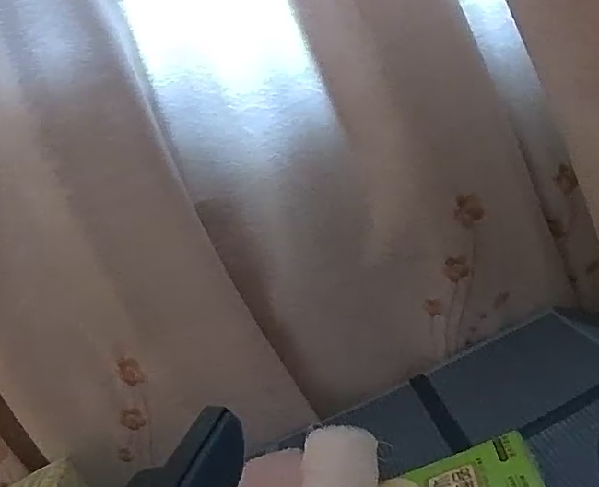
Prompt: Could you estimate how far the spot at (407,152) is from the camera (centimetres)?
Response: 32.3 centimeters

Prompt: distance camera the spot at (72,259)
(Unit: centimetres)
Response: 32.6 centimeters

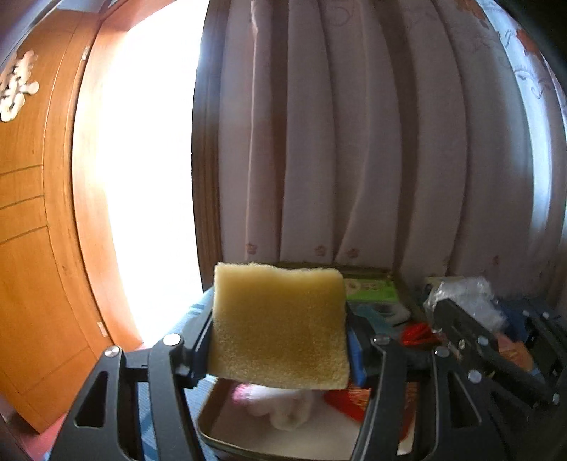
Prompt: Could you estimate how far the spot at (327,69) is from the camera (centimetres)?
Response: 22.8 centimeters

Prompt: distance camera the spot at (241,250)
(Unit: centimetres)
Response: 39.1 centimeters

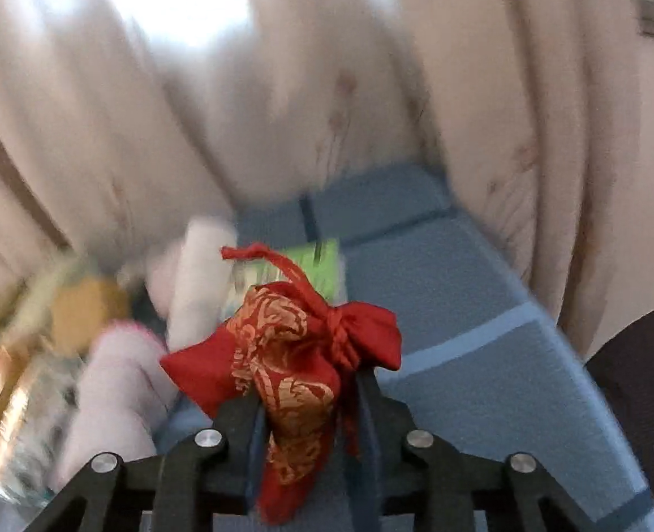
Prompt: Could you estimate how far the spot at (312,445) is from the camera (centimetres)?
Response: 9.5 centimeters

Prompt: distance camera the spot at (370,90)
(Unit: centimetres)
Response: 27.0 centimeters

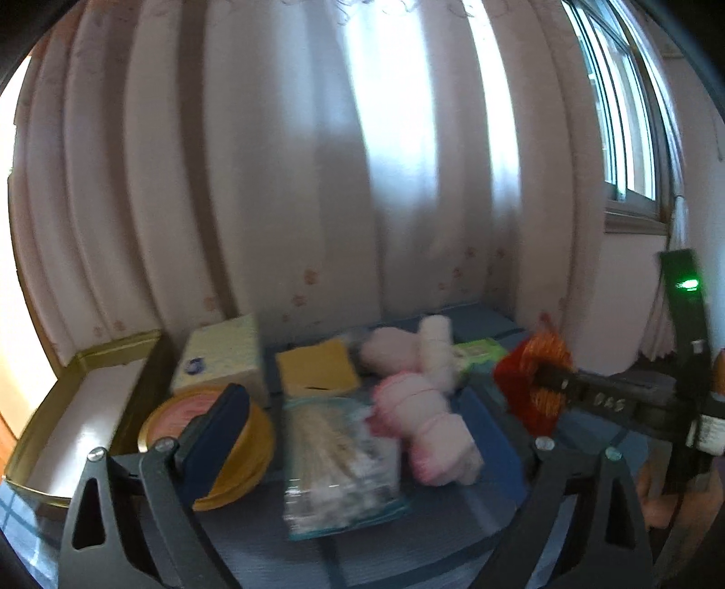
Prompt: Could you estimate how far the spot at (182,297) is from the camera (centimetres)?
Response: 31.2 centimeters

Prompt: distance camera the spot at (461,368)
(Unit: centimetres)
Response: 25.9 centimeters

